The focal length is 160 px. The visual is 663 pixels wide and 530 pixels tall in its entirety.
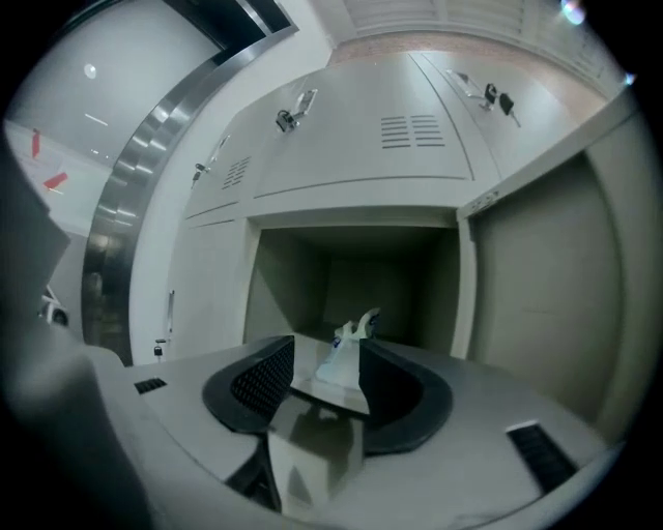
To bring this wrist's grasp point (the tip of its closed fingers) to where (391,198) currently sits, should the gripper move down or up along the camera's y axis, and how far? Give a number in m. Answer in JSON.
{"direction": "up", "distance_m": 0.111}

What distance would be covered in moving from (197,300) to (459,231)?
0.36m

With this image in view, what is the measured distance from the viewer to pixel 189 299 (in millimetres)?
233

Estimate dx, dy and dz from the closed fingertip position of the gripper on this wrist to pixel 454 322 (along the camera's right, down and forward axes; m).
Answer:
(0.113, -0.003, 0.002)

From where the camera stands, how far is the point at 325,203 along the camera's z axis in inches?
5.98

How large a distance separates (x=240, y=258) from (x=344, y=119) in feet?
0.78

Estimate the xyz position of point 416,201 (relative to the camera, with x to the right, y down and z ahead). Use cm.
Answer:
(7.4, -5.4, 11.8)

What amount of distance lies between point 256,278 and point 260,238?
6.6 cm

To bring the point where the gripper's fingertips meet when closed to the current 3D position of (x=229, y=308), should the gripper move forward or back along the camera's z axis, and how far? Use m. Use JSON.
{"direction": "forward", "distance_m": 0.076}

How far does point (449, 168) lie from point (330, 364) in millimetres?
265

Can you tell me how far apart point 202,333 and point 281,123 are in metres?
0.34

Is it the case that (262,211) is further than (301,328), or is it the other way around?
(301,328)

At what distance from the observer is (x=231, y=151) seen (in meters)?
0.28

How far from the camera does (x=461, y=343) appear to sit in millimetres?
87

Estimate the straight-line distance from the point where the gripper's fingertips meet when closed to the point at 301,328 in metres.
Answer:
0.33

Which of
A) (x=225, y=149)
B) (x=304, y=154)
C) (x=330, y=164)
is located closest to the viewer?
(x=330, y=164)

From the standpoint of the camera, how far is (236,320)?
7.44 inches

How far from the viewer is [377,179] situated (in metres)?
0.14

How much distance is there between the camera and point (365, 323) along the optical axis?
8.13 inches

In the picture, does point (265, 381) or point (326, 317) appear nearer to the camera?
point (265, 381)

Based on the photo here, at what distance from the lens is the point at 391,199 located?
0.418 ft

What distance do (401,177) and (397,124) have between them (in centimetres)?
8.3

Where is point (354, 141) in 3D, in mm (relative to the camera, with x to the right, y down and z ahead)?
(29, -143, 154)

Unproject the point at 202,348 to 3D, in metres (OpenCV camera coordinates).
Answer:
(-0.210, 0.139, 0.196)

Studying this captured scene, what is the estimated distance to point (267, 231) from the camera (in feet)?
0.82

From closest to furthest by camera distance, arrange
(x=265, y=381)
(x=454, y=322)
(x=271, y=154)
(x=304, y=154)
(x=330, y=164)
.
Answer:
(x=265, y=381) < (x=454, y=322) < (x=330, y=164) < (x=304, y=154) < (x=271, y=154)

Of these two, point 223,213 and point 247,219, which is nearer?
point 247,219
